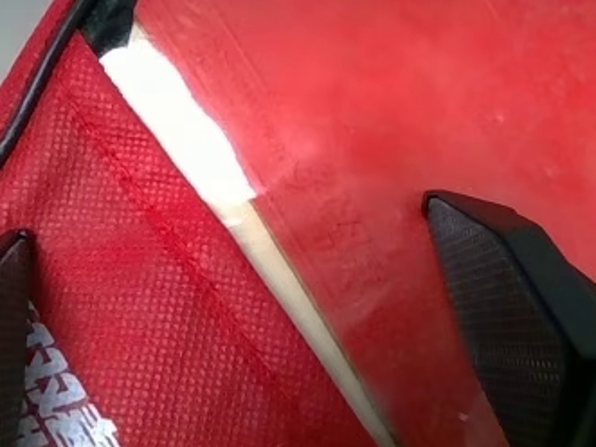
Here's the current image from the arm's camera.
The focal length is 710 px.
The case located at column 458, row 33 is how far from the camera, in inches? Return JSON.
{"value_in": 5.8}
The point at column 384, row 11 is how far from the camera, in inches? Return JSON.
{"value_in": 5.7}
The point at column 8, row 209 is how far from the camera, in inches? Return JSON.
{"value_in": 5.4}
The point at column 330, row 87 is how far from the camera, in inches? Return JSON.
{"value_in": 5.7}
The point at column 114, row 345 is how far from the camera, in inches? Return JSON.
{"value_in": 5.5}
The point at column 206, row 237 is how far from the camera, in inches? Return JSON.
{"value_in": 5.7}
